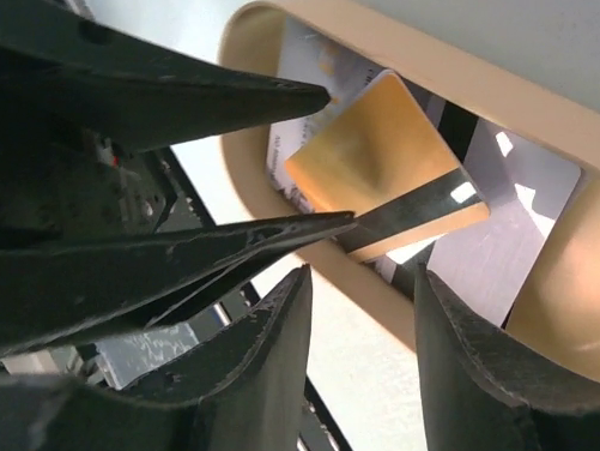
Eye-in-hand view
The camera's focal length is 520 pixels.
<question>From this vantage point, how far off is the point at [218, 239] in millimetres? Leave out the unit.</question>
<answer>156</answer>
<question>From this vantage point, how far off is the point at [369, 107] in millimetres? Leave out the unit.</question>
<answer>164</answer>
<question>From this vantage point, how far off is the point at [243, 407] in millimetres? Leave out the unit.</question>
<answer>66</answer>
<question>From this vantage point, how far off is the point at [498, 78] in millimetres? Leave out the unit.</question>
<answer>153</answer>
